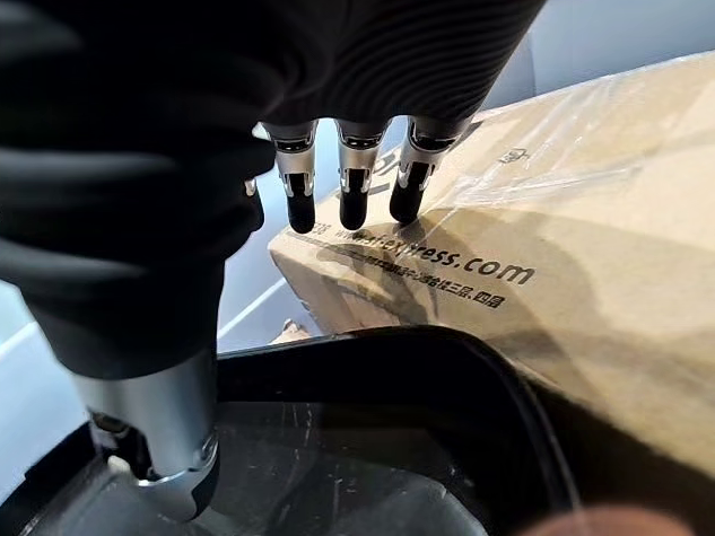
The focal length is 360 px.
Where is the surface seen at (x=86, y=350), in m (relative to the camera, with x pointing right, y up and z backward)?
(-0.050, -0.015, -0.063)

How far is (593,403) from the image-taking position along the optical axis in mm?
74

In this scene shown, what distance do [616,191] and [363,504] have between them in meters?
0.131

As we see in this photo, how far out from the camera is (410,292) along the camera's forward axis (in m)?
0.129

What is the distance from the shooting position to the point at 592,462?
0.262 feet

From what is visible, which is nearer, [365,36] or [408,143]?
[365,36]

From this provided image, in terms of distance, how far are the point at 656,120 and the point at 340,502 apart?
0.579 feet

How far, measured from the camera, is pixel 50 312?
0.058m

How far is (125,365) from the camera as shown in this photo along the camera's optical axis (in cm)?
6.4

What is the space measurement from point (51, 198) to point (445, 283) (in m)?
0.104

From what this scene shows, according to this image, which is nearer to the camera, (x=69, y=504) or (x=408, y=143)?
(x=408, y=143)

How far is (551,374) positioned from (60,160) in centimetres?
10.1

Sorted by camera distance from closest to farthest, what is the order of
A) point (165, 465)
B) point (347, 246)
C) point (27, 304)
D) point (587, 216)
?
1. point (27, 304)
2. point (165, 465)
3. point (587, 216)
4. point (347, 246)

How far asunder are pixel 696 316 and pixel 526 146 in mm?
114

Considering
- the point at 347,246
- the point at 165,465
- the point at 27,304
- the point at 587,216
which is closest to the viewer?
the point at 27,304

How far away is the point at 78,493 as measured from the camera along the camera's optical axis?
8.08 inches

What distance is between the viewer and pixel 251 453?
15.4 cm

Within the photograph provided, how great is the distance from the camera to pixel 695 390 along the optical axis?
0.067m

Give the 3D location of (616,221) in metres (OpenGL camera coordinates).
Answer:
(0.074, 0.013, -0.108)

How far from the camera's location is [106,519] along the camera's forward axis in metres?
0.189

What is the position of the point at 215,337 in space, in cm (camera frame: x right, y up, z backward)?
(-3.4, -1.7, -8.2)
